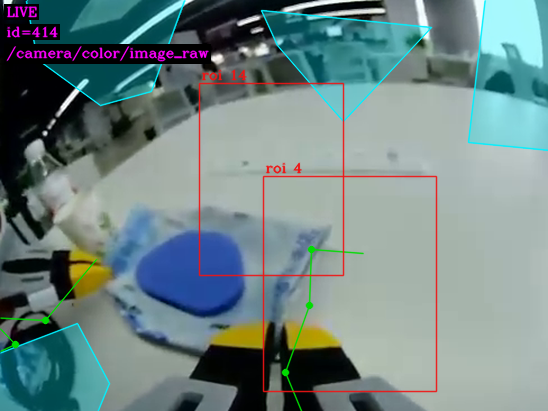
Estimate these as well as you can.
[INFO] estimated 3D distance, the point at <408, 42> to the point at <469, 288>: 3.62 m
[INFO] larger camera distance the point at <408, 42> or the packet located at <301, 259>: the point at <408, 42>
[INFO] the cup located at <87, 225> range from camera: 0.19 m
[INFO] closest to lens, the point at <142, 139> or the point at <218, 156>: the point at <218, 156>
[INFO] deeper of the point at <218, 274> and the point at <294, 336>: the point at <218, 274>
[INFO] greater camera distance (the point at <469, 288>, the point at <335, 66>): the point at <335, 66>
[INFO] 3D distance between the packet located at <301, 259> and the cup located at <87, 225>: 0.22 m
